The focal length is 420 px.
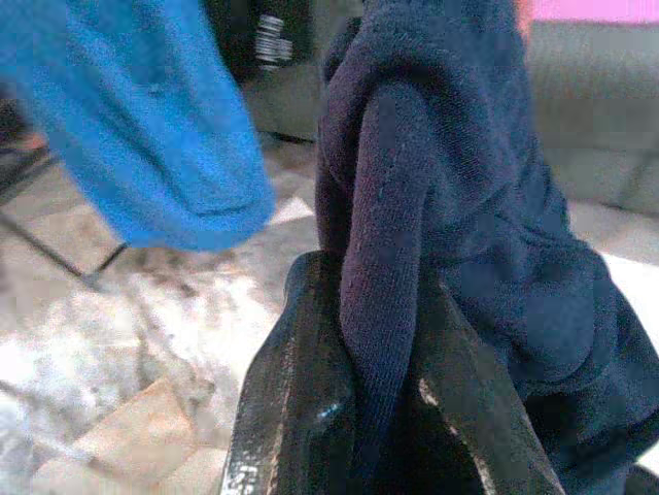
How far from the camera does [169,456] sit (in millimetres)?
834

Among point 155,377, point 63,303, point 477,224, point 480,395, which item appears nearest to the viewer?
point 480,395

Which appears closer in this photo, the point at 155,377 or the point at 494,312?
the point at 494,312

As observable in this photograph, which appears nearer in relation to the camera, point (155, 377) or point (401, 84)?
point (401, 84)

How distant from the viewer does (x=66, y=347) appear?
1.034m

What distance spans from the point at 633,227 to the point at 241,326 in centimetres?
93.5

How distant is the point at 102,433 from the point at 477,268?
3.357ft

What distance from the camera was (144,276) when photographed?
1.122 metres

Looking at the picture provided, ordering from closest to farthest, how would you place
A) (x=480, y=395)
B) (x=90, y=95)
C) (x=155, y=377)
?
(x=480, y=395) < (x=90, y=95) < (x=155, y=377)

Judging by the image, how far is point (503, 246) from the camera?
3.93 inches

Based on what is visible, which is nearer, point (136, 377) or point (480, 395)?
point (480, 395)

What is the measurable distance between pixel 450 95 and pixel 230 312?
38.77 inches

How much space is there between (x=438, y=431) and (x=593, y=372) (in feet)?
0.282

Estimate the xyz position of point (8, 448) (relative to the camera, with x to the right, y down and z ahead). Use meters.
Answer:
(-0.702, 0.435, 0.901)

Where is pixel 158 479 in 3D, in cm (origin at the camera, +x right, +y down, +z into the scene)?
(-34.3, 45.6, 81.4)

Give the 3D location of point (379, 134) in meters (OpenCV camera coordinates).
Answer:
(0.007, -0.017, 0.065)

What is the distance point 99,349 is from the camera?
101.1 cm

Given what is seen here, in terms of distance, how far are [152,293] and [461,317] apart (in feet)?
3.717

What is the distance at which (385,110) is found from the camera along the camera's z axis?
2.58 inches

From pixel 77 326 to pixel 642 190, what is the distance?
136.5 cm

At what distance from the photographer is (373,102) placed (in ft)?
0.223

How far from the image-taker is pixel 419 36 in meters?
0.068

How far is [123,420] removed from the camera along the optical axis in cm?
89.4
